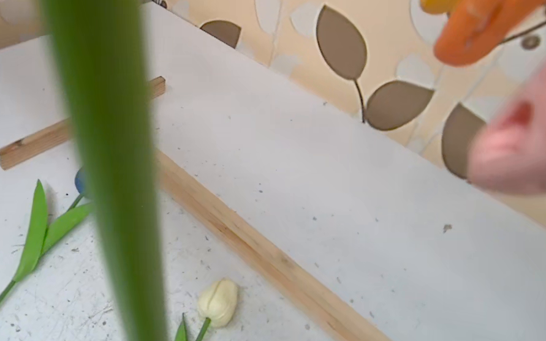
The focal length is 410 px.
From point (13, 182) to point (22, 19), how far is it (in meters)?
0.37

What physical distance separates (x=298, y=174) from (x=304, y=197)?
38 millimetres

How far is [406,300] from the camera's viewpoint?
0.48 meters

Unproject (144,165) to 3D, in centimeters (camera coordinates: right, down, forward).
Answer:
(-1.4, -0.1, 4.4)

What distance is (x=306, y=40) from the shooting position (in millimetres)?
703

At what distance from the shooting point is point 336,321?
414mm

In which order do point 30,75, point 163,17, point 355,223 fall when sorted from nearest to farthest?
point 355,223, point 30,75, point 163,17

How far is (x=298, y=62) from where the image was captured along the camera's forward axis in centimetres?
72.4

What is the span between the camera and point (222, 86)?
2.247 ft

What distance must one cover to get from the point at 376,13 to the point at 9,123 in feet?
1.73

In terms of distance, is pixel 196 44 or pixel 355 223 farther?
pixel 196 44

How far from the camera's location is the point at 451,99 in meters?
0.62

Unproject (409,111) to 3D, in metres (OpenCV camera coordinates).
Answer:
(0.179, -0.077, 0.654)

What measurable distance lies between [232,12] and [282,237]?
1.474 ft

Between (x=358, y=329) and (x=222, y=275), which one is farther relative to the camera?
(x=222, y=275)

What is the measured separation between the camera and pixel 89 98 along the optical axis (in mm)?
38

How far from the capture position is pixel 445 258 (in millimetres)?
541

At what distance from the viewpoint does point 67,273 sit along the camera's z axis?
1.243ft

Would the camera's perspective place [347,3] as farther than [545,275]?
Yes

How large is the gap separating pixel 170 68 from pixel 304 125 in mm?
239

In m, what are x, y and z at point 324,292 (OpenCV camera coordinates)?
(0.043, 0.108, 0.412)

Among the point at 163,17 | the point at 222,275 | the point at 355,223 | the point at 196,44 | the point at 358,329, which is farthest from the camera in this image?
the point at 163,17
